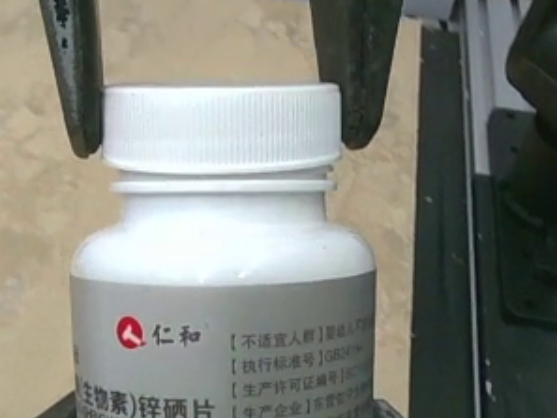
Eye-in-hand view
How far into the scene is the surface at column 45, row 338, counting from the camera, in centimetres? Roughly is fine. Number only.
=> 38
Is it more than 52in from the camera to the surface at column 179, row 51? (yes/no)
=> no
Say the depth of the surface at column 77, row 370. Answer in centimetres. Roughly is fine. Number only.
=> 11
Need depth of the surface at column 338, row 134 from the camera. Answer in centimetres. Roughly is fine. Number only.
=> 12
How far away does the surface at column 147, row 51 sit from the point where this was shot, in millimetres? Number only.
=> 591
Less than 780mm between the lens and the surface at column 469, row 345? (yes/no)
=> yes
